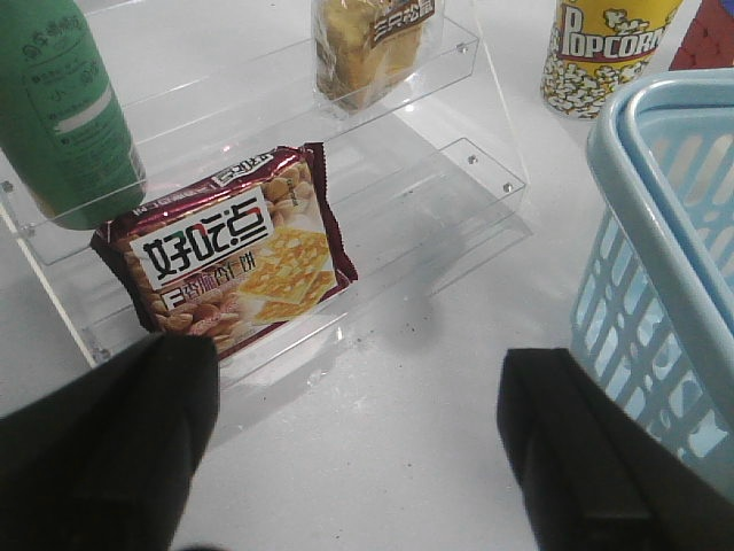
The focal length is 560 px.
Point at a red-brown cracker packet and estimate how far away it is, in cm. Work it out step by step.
Pixel: (229, 258)
Edges: (133, 303), (333, 215)
Size in pixels = sqrt((333 - 133)^2 + (303 - 215)^2) = 219 px
Physical size ≈ 13.8 cm
Depth = focal length * physical size / size in pixels = 560 * 13.8 / 219 = 35.3 cm
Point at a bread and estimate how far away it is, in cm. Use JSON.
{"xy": [369, 43], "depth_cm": 37.5}
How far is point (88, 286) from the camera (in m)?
0.441
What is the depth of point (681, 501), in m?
0.070
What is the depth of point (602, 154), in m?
0.272
